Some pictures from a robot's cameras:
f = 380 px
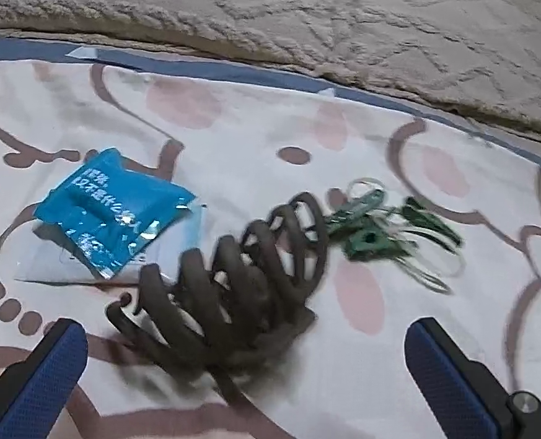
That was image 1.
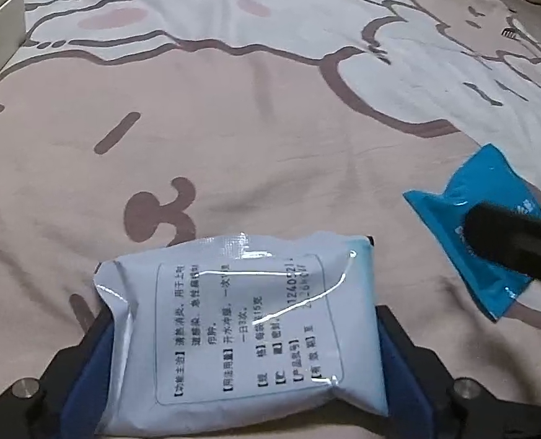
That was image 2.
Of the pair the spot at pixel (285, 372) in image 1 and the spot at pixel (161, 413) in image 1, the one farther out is the spot at pixel (285, 372) in image 1.
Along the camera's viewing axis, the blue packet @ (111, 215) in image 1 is 6.9 inches out.
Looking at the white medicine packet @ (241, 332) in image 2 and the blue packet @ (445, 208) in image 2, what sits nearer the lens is the white medicine packet.
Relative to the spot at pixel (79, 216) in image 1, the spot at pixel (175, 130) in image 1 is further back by 3.7 inches.
